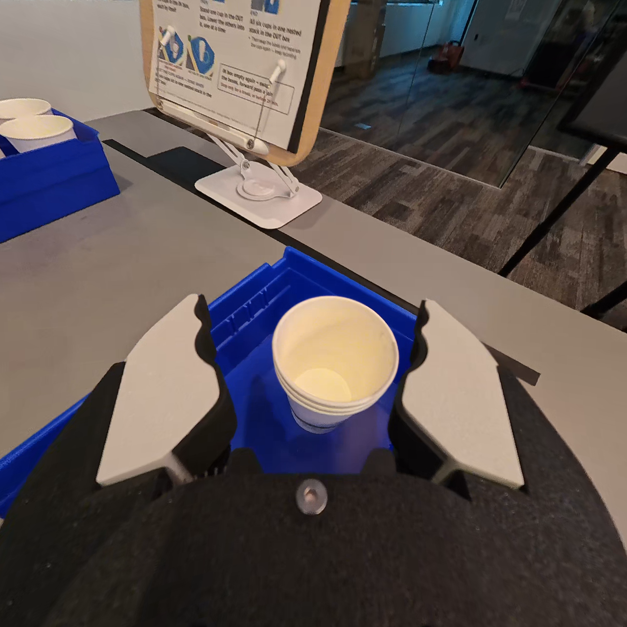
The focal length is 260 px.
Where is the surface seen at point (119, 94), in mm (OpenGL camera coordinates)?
(-1749, 1969, -2369)

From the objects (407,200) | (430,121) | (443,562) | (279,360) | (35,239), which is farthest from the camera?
(430,121)

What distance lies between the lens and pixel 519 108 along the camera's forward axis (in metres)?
3.754

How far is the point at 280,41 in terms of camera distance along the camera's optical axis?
0.299 m

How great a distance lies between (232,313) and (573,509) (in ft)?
0.804

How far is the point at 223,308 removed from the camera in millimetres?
243

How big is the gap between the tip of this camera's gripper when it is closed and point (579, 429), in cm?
36.0

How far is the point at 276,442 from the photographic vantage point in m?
0.261

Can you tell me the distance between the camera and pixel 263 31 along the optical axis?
1.000 feet

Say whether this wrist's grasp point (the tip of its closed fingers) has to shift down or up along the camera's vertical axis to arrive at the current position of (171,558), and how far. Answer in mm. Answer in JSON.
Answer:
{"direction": "down", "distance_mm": 48}

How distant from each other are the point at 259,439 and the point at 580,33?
250.15 inches

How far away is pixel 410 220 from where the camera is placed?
181.3 centimetres

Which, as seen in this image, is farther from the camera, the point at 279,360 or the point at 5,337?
the point at 5,337

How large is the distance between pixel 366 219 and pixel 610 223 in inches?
104.13

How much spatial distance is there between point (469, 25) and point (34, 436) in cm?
706.7

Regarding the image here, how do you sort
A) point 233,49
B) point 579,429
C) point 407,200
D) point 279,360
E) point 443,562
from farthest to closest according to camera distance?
point 407,200, point 233,49, point 579,429, point 279,360, point 443,562

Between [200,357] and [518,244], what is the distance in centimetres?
220.4

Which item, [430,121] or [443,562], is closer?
[443,562]

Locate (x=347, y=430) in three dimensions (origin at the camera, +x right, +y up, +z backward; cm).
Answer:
(3.6, -12.1, -27.2)

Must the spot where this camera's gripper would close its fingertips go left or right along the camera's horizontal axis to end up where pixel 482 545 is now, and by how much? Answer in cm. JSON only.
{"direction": "right", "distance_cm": 2.8}

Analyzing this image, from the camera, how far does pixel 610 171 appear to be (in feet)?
8.559

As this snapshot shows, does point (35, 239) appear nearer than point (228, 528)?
No

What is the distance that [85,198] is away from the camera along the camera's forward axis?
455mm

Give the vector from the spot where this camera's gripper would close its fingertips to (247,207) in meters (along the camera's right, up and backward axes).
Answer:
(-0.124, 0.189, -0.353)

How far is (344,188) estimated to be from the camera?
2.023 m

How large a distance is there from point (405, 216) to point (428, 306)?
196.0 centimetres

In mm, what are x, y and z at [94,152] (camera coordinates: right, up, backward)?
(-358, 262, -430)
